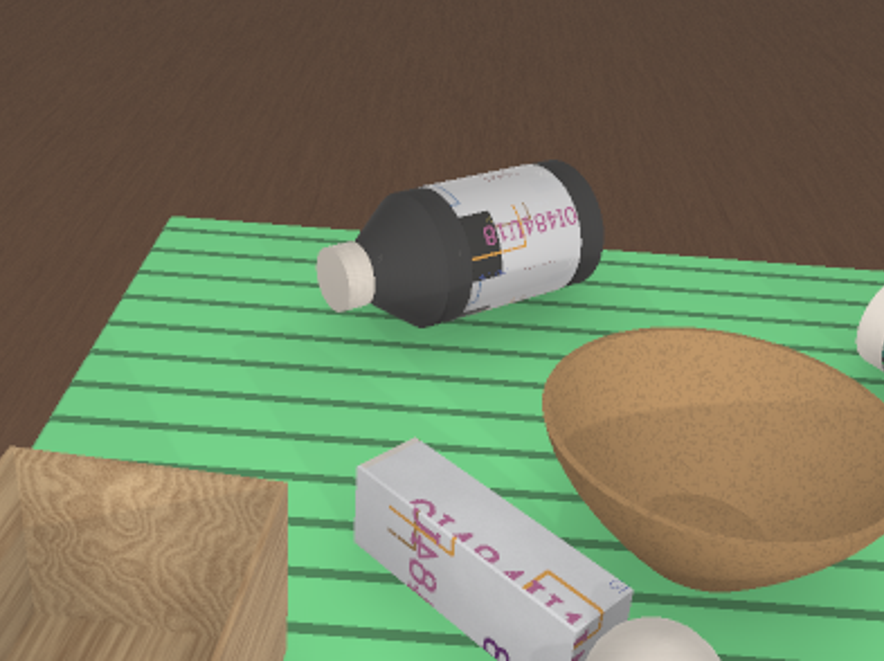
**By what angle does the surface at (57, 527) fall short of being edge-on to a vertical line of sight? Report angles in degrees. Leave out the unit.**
0

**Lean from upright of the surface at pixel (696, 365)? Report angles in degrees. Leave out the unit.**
29

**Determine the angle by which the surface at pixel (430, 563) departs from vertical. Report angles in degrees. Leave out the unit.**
0

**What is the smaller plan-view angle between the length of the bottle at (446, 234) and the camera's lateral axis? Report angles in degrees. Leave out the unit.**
35

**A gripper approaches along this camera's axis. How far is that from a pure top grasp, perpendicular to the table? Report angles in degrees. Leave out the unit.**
59

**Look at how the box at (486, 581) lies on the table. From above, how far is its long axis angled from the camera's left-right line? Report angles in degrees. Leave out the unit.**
46

